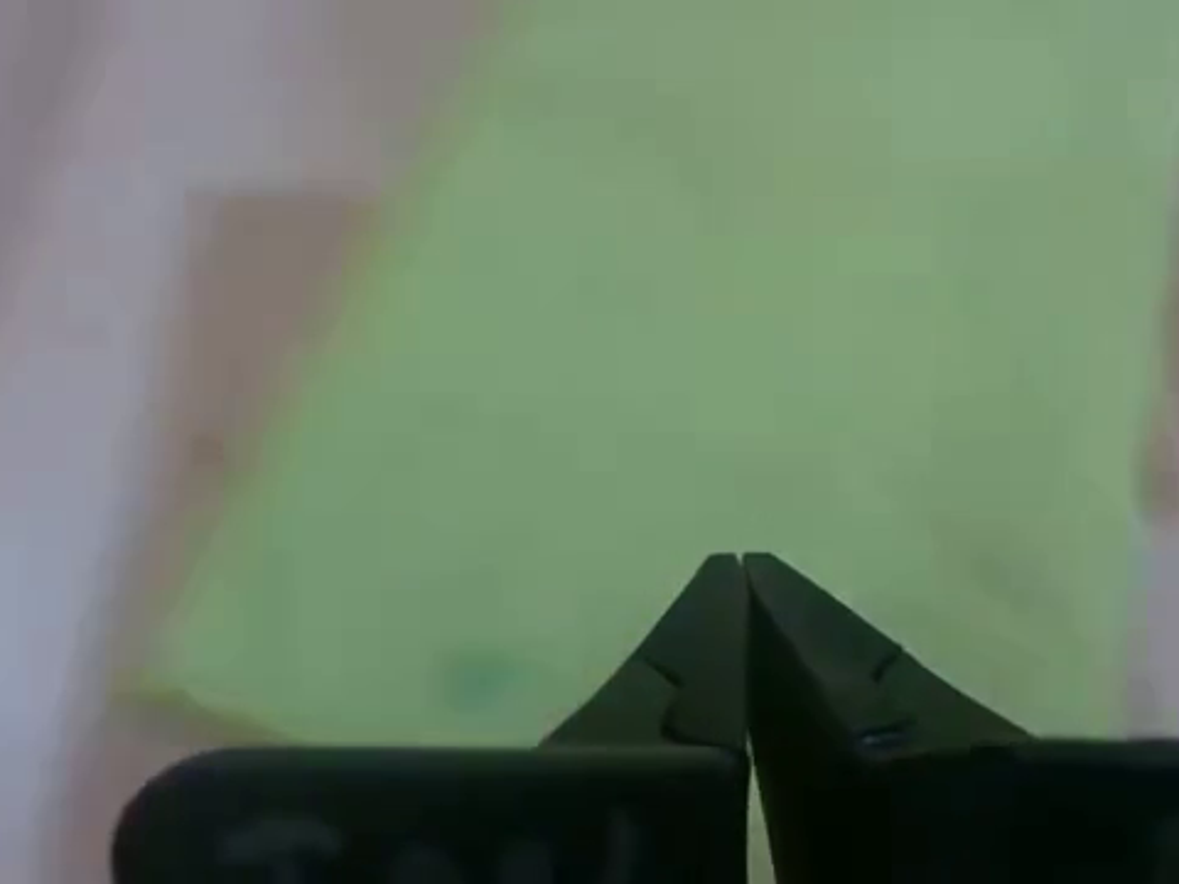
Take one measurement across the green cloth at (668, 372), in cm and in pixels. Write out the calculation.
Real size ≈ 16.2 cm
Opposite edges: (308, 372), (1155, 372)
Size in the image = 1155 − 308 = 847 px
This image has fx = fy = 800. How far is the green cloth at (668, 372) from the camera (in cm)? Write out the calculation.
Distance from the camera = focal length × real size / size in the image = 800 × 16.2 / 847 = 15.3 cm
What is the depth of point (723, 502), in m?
0.14
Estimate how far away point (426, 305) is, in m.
0.16
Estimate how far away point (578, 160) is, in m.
0.17
